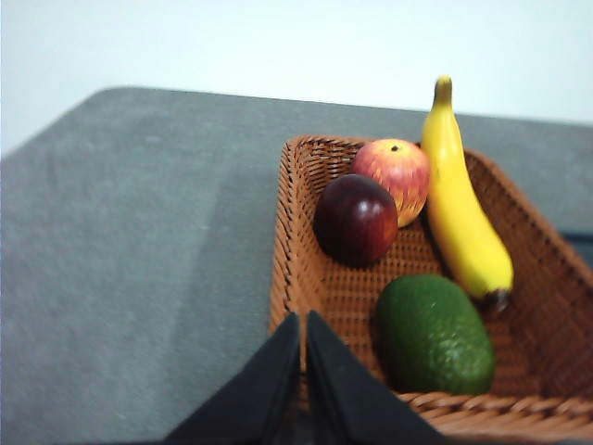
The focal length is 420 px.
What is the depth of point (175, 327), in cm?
26.7
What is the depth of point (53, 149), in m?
0.454
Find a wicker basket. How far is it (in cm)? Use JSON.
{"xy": [517, 402], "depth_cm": 17.6}
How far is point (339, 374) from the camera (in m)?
0.086
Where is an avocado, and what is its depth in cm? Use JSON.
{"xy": [435, 347], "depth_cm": 20.4}
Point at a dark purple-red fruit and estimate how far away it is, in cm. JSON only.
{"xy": [355, 222], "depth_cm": 29.5}
